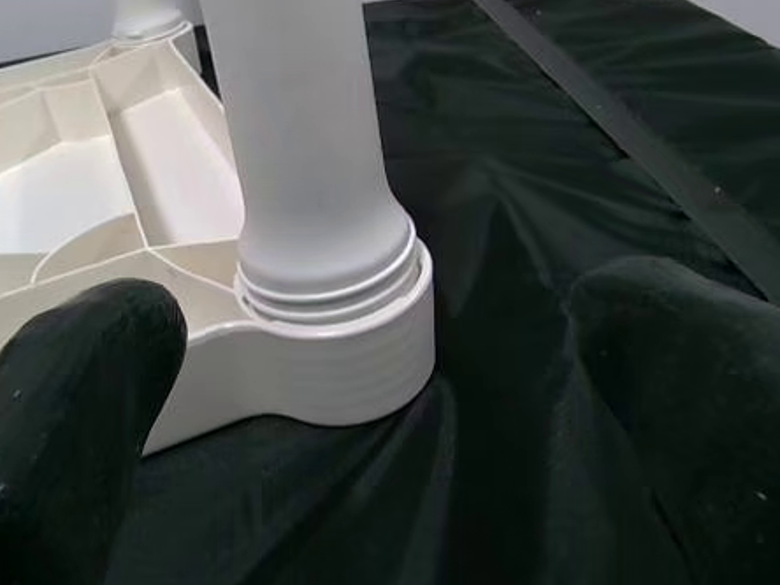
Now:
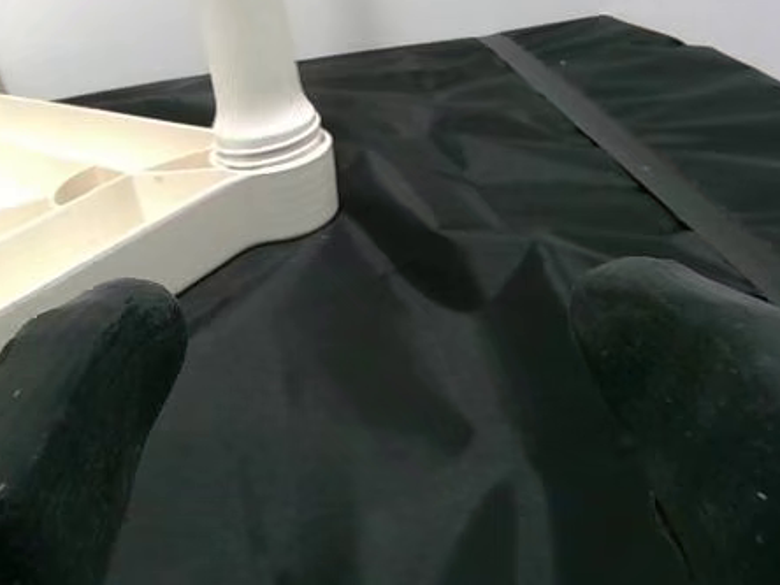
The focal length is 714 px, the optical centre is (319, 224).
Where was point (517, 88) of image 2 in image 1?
[492, 35]
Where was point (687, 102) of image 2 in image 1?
[649, 47]
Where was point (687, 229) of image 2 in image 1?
[627, 157]
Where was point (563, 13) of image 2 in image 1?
out of view
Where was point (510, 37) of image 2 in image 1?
out of view
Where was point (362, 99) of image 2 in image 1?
hidden
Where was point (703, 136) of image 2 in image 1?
[658, 76]
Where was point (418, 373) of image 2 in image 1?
hidden
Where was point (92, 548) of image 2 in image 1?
on the gripper
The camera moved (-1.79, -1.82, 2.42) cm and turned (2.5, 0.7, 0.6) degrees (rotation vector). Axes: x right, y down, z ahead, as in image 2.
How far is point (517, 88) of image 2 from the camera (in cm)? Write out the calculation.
Same point in image 1: (492, 35)
Lens distortion: small
With the camera's turn undone = (492, 35) rotated by (-2.5, -0.7, -0.6) degrees = (479, 67)
Shift in x = 479 − 517 = -38 px
Pixels from centre = 479 − 319 = 160 px
Depth = (focal length × move right − pixels from centre × move ahead) / shift = (714 × (-1.79) − 160 × 2.42) / (-38) = (-1278.06 − 387.2) / (-38) = -1665.26 / (-38) = 43.8 cm
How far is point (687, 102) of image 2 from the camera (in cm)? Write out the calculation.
Same point in image 1: (649, 47)
Lens distortion: small
With the camera's turn undone = (649, 47) rotated by (-2.5, -0.7, -0.6) degrees = (634, 77)
Shift in x = 634 − 687 = -53 px
Pixels from centre = 634 − 319 = 315 px
Depth = (focal length × move right − pixels from centre × move ahead) / shift = (714 × (-1.79) − 315 × 2.42) / (-53) = (-1278.06 − 762.3) / (-53) = -2040.36 / (-53) = 38.5 cm
